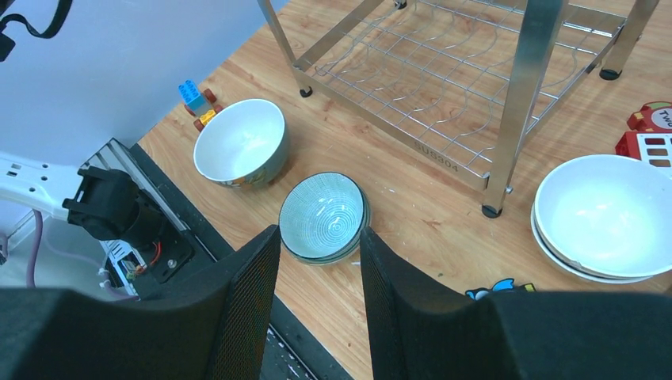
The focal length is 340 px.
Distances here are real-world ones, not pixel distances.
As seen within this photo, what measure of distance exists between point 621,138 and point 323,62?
477 millimetres

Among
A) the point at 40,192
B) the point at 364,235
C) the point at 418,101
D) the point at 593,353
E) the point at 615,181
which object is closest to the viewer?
the point at 593,353

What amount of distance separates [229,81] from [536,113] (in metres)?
0.575

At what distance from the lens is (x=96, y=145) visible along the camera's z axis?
2.389 ft

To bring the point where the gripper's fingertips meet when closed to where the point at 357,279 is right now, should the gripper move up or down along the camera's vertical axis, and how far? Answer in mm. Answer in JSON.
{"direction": "down", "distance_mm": 97}

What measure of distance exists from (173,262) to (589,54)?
0.687 metres

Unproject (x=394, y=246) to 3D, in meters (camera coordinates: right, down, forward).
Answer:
(0.079, 0.075, 0.439)

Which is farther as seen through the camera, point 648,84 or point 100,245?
point 100,245

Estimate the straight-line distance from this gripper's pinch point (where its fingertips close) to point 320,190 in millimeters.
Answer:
293

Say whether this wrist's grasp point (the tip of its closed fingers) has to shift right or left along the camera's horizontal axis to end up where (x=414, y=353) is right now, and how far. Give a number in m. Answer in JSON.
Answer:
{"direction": "right", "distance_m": 0.019}

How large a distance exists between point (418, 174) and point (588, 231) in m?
0.204

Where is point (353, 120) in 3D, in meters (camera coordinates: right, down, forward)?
(0.034, -0.111, 0.563)

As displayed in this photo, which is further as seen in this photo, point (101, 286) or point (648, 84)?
point (101, 286)

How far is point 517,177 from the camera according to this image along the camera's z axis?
0.433 m

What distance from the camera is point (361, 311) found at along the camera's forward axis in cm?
41.2

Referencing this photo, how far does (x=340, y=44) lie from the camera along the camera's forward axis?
0.664m

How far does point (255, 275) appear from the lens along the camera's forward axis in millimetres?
98

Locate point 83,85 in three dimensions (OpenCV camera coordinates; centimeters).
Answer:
(-48.7, -20.0, 65.8)

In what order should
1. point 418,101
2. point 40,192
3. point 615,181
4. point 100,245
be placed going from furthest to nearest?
1. point 100,245
2. point 418,101
3. point 40,192
4. point 615,181

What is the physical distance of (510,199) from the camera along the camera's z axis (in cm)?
42.2

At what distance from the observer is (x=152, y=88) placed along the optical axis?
2.453 feet

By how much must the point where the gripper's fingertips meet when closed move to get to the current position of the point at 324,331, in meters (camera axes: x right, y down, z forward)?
(-0.004, 0.155, 0.265)

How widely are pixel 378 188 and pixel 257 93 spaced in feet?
1.116

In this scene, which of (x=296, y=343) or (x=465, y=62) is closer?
(x=296, y=343)

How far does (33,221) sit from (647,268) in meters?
0.964

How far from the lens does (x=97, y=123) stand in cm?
70.9

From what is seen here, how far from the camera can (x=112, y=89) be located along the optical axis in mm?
697
